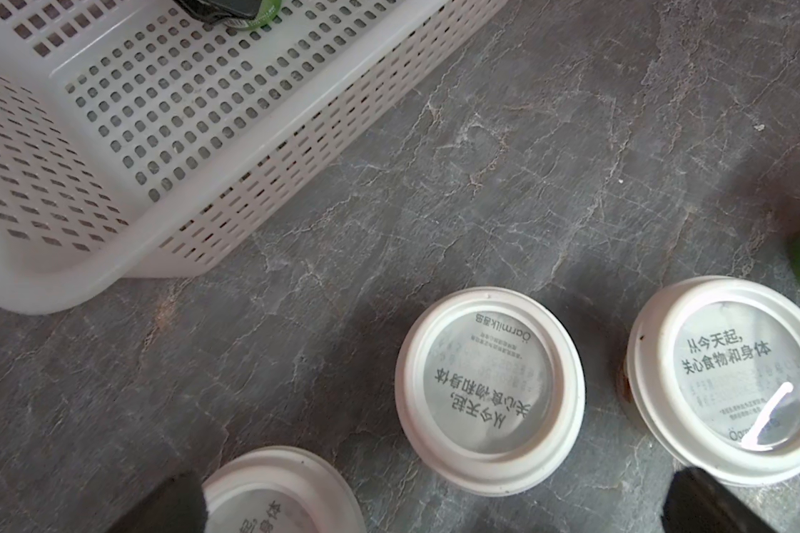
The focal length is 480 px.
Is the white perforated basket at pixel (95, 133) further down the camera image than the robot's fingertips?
No.

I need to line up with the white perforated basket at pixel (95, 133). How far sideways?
0.224 m to the left, approximately.

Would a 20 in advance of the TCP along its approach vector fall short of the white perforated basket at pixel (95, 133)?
No

